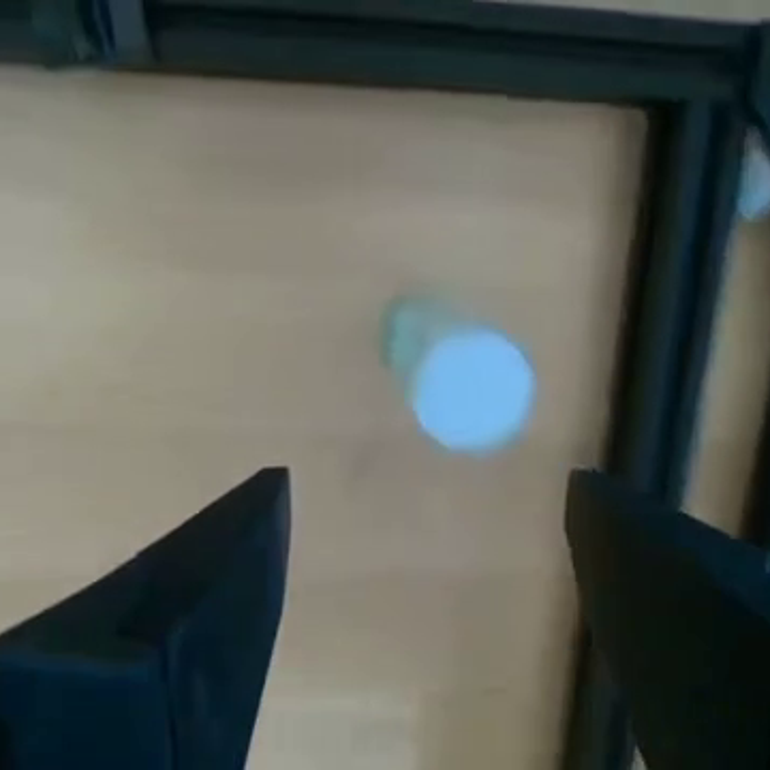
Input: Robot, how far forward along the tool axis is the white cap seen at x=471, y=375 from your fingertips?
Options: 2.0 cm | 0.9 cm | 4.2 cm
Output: 4.2 cm
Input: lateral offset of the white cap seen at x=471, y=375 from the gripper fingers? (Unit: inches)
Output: right 0.5 in
